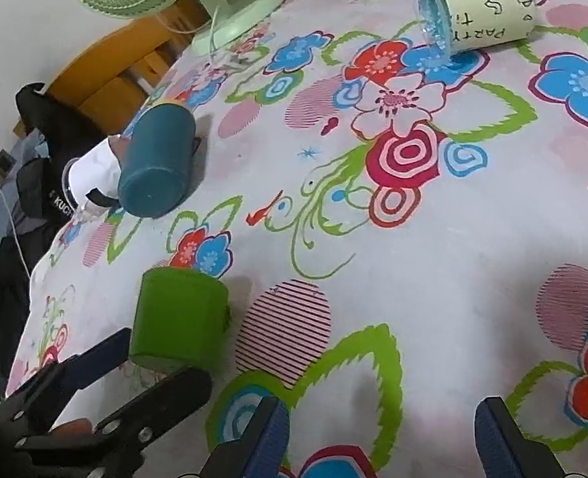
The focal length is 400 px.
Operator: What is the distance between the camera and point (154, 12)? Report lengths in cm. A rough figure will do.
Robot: 51 cm
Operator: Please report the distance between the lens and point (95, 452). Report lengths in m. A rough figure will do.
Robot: 0.12 m
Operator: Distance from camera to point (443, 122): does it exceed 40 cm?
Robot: nope
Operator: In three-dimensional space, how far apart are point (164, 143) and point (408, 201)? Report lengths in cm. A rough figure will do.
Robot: 21 cm
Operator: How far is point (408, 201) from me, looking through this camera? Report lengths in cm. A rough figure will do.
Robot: 20 cm
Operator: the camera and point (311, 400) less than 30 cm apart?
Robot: yep
